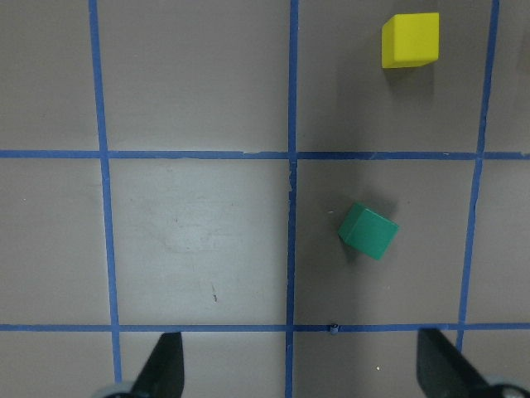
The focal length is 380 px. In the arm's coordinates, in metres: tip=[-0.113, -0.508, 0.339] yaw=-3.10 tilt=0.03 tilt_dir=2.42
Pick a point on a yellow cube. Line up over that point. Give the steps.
Yellow cube: pixel (409, 35)
Spot straight below the gripper: (272, 209)
Gap right in the picture: about 0.151 m
Gap up in the picture: about 0.199 m
Picture right, in the arm's axes = (cos(yaw), sin(yaw)) = (cos(-3.10), sin(-3.10)) = (-0.999, -0.042)
Picture up, in the arm's axes = (-sin(yaw), cos(yaw)) = (0.042, -0.999)
Move = gap right * picture right + gap up * picture up = 0.151 * (-0.999, -0.042) + 0.199 * (0.042, -0.999) = (-0.142, -0.205) m
New position = tip + move = (-0.113, -0.508) + (-0.142, -0.205) = (-0.255, -0.713) m
Distance to move = sqrt((-0.142)^2 + (-0.205)^2) = 0.249 m
Lined up before moving (within 0.02 m)? 0.249 >= 0.02, so no
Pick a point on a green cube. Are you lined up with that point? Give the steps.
Green cube: pixel (365, 230)
Spot straight below the gripper: (272, 209)
Gap right in the picture: about 0.107 m
Gap up in the picture: about -0.018 m
Picture right, in the arm's axes = (cos(yaw), sin(yaw)) = (cos(-3.10), sin(-3.10)) = (-0.999, -0.042)
Picture up, in the arm's axes = (-sin(yaw), cos(yaw)) = (0.042, -0.999)
Move = gap right * picture right + gap up * picture up = 0.107 * (-0.999, -0.042) + (-0.018) * (0.042, -0.999) = (-0.108, 0.013) m
New position = tip + move = (-0.113, -0.508) + (-0.108, 0.013) = (-0.221, -0.495) m
Distance to move = sqrt((-0.108)^2 + 0.013^2) = 0.109 m
Lined up (within 0.02 m)? 0.109 >= 0.02, so no
